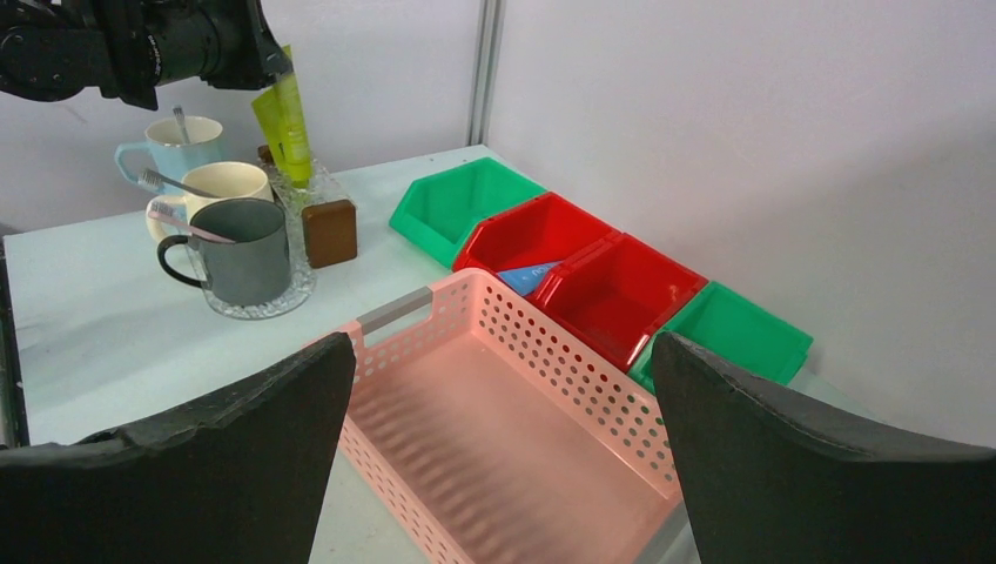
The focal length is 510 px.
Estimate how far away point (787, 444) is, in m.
0.08
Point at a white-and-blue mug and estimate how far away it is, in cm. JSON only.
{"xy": [177, 158], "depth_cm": 58.2}
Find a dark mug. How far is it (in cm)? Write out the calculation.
Position in the image: (247, 264)
Edges: (217, 203), (229, 303)
Apparent size = √((229 - 217)² + (303 - 203)²) = 101 px
Real size ≈ 10.9 cm
Depth = focal length × real size / apparent size = 510 × 10.9 / 101 = 55.0 cm
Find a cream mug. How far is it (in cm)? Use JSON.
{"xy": [229, 179], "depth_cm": 61.9}
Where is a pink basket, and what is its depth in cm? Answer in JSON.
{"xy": [503, 443], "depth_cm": 46.2}
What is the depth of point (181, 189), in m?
0.56
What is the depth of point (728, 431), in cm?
9.9
